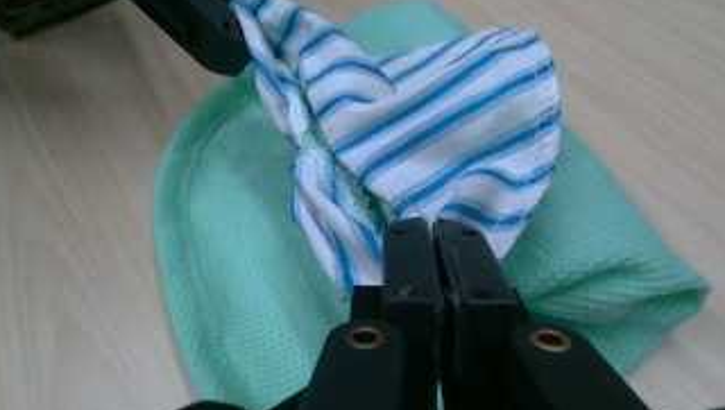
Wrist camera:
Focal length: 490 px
The depth of the surface at (413,148) is 5.3 inches.
The camera sees the surface at (549,32) at a depth of 8.6 inches.
In the real scene, the surface at (413,148) and the surface at (214,214) are separated by 3.6 inches, point to point.
Relative to the camera, the surface at (173,155) sits at a depth of 8.1 inches.
The distance between the lens and the surface at (415,159) is 5.3 inches.
In camera coordinates, the surface at (214,214) has a depth of 7.5 inches.
The scene depth at the surface at (114,327) is 6.7 inches.
The distance from the camera to the surface at (565,263) comes out to 4.6 inches.
